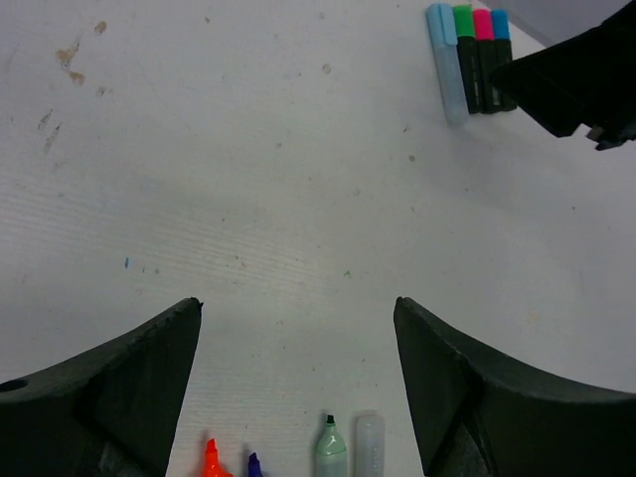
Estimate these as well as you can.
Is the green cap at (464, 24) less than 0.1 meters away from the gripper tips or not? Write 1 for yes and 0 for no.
0
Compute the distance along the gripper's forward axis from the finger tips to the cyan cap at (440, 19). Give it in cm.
32.0 centimeters
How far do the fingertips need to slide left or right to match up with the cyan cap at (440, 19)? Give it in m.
right: 0.122 meters
